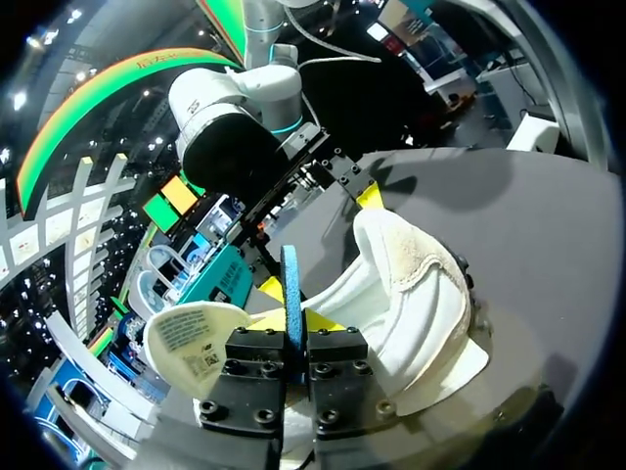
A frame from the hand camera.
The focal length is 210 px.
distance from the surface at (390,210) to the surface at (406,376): 0.301 m
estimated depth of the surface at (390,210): 0.332 m
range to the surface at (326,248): 0.425 m
